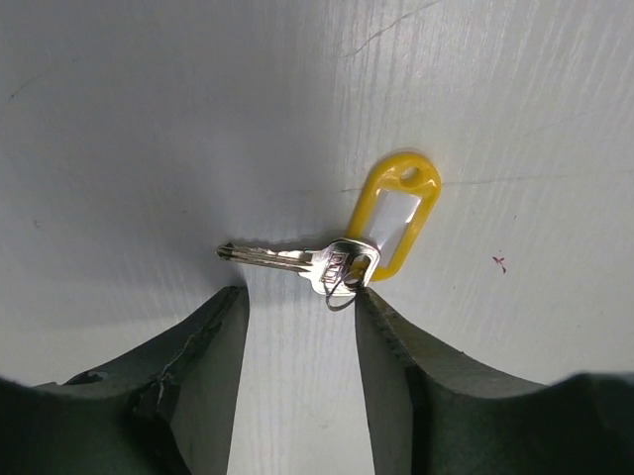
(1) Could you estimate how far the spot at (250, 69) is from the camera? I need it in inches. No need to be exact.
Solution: 4
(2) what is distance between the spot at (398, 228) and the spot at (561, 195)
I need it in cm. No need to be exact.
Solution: 6
